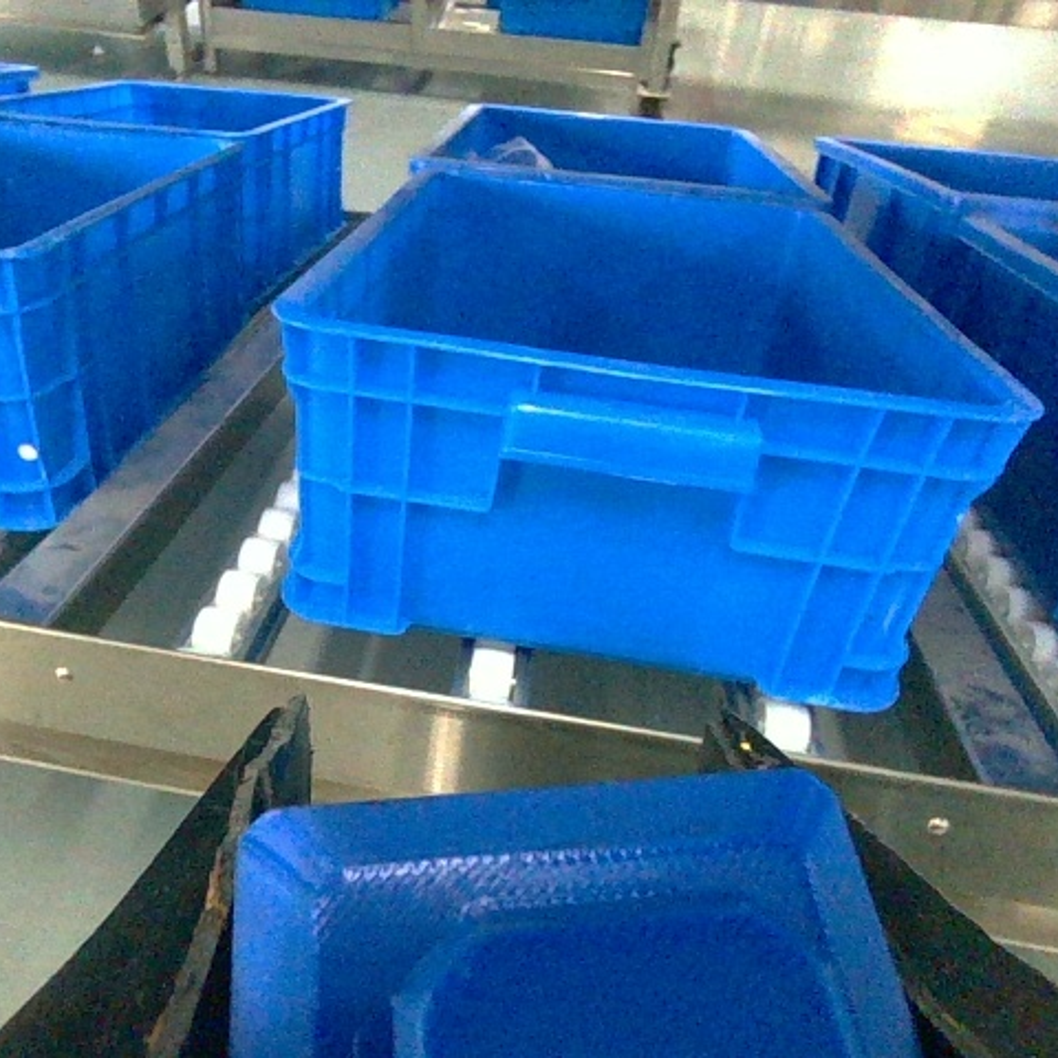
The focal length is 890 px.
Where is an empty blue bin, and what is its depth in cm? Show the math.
Location: (642, 439)
Endpoints: (286, 370), (988, 484)
Size in the image = √((988 - 286)² + (484 - 370)²) = 711 px
True size ≈ 29.8 cm
Depth = focal length × true size / size in the image = 890 × 29.8 / 711 = 37.3 cm
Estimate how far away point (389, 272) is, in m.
0.570
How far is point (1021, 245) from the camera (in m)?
0.620
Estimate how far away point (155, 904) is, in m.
0.068
